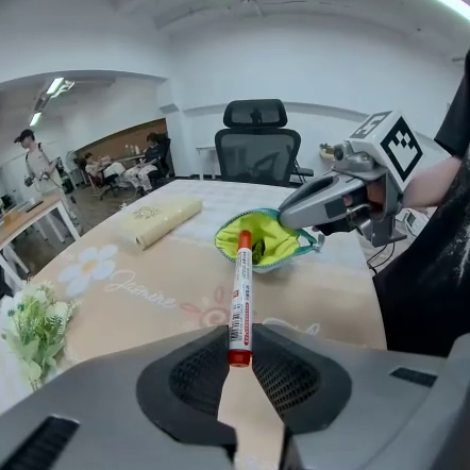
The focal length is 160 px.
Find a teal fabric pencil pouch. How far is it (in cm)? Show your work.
Position in the image: (264, 239)
Endpoints: (251, 209), (276, 266)
Span in pixels = sqrt((276 - 251)**2 + (266 - 209)**2) = 62 px
Real span ~ 7.4 cm
Depth = focal length * real span / span in pixels = 160 * 7.4 / 62 = 19.1 cm
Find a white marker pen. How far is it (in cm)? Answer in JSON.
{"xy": [241, 291], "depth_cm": 13.1}
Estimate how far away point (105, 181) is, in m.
2.889
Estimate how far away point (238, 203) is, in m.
0.535
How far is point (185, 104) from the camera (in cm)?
248.6
